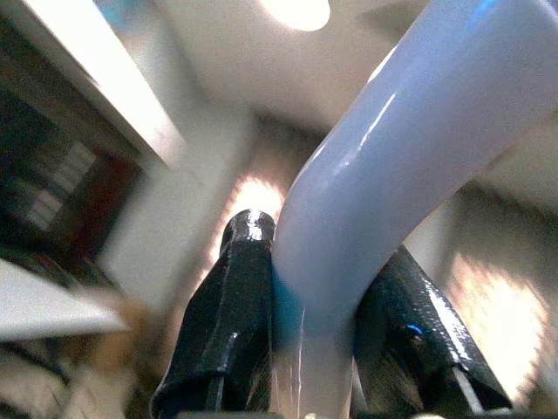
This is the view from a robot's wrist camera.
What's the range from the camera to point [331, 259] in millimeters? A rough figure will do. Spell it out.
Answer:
Sixty-four millimetres.
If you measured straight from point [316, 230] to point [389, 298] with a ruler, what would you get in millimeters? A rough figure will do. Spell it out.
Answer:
Seventeen millimetres.
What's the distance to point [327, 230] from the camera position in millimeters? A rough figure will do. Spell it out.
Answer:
Sixty-two millimetres.
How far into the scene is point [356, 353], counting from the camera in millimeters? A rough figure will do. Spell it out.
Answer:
Seventy-two millimetres.
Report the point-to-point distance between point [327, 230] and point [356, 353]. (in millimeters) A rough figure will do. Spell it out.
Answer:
Twenty-nine millimetres.
